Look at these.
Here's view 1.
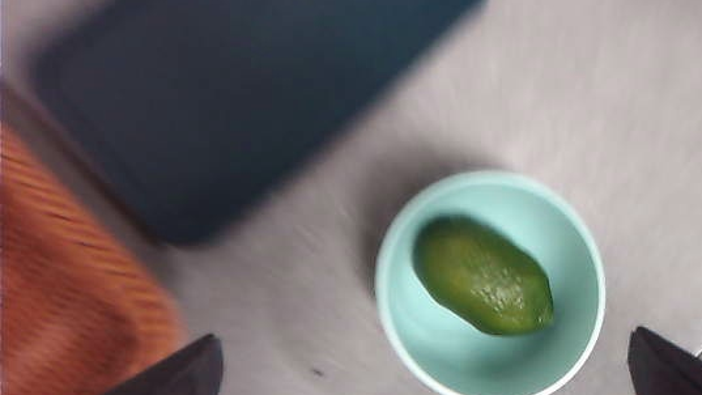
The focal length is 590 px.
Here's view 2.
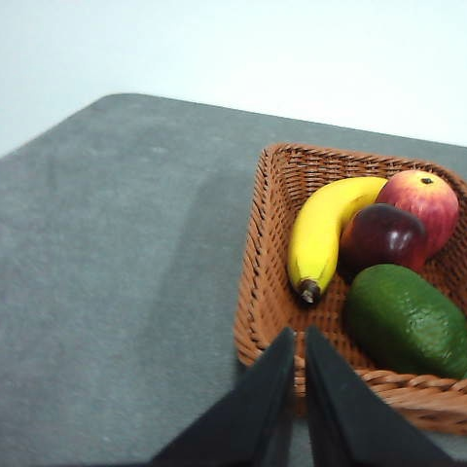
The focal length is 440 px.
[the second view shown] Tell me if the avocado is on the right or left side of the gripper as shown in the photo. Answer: right
